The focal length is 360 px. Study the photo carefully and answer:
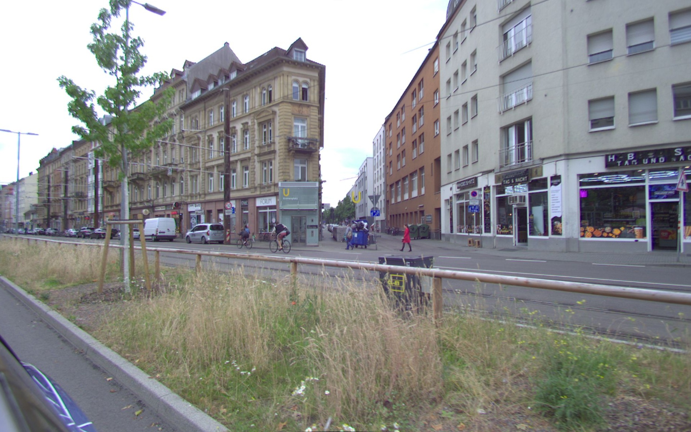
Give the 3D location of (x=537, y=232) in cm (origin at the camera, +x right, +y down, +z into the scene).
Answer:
(1040, 92, 1896)

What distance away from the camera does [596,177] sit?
18574mm

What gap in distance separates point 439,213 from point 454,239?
589cm

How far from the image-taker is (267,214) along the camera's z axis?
33365 mm

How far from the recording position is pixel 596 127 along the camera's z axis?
53.8 feet

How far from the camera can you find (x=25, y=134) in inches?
1099

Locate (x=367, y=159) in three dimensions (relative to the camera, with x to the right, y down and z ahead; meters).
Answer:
(6.15, -11.85, 79.23)

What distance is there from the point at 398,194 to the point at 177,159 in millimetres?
29271

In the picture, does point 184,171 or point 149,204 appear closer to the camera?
point 184,171

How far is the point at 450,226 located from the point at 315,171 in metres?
12.6

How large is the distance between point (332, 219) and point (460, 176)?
25.7 metres

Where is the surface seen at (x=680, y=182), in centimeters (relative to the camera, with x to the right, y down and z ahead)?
(1144, -106, 1208)

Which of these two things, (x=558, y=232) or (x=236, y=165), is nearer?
(x=558, y=232)

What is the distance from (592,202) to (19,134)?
3980 cm

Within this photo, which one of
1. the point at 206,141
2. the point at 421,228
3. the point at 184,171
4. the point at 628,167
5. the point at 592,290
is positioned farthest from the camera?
the point at 184,171

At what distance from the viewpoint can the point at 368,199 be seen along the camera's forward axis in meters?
78.9

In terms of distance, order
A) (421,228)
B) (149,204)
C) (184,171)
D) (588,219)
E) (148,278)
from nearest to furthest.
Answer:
(148,278) → (588,219) → (421,228) → (184,171) → (149,204)

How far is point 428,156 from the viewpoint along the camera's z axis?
1372 inches

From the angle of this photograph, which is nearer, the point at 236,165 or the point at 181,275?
the point at 181,275

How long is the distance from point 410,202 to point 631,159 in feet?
88.6

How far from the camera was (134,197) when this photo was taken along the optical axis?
5482 cm

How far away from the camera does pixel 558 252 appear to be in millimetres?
16995

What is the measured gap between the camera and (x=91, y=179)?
68051 mm
